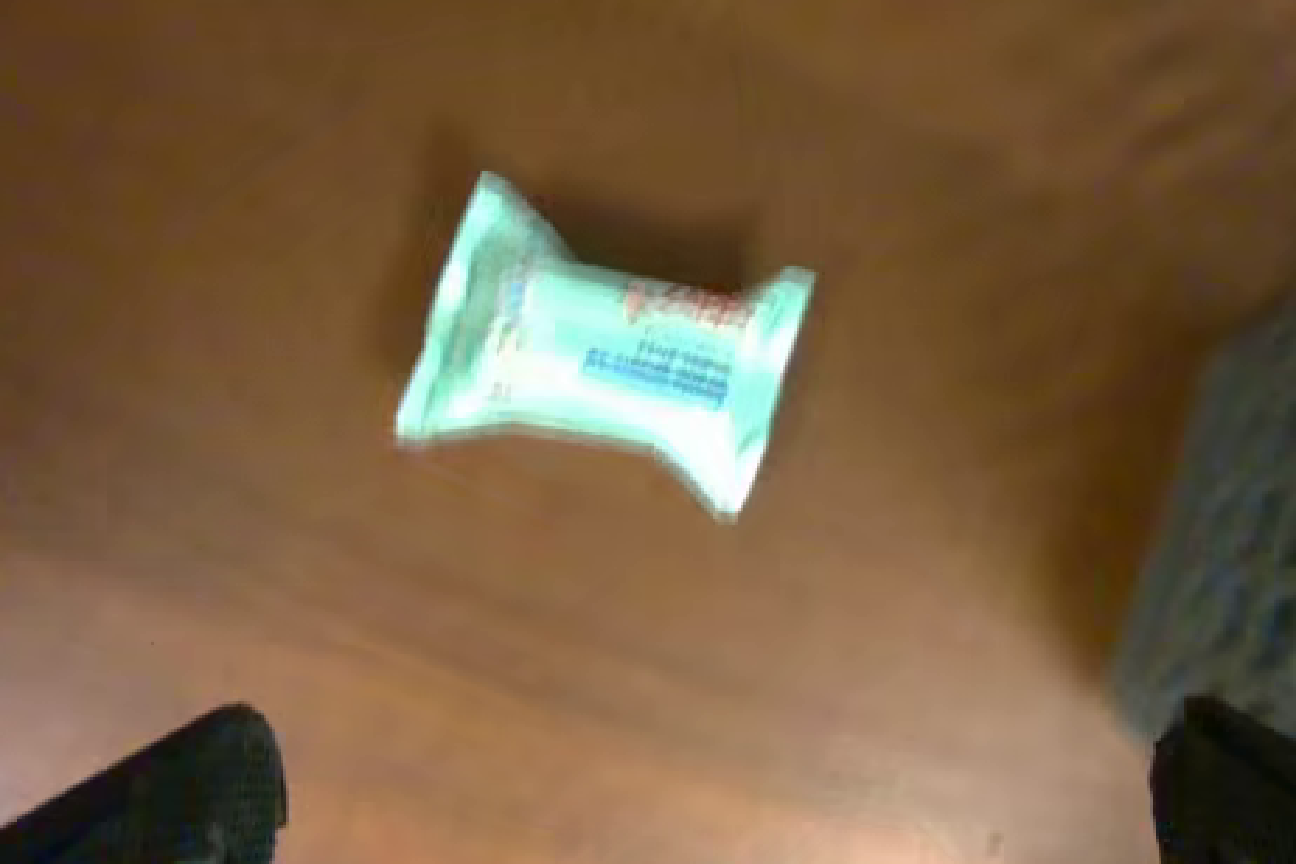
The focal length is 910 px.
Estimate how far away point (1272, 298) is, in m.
0.398
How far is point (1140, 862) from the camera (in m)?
0.397
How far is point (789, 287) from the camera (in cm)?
32.6
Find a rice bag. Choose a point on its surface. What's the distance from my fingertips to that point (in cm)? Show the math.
Where the fingertips would meet: pixel (729, 754), depth ≈ 9.5 cm
Rice bag: pixel (576, 349), depth ≈ 30.8 cm
Forward = object depth − fingertip depth = 30.8 − 9.5 = 21.3 cm
Right of the fingertips ≈ -5.4 cm
Down from the fingertips ≈ -6.2 cm
Distance = √(forward² + right² + down²) = √(21.3² + (-5.4)² + (-6.2)²) = 22.8 cm
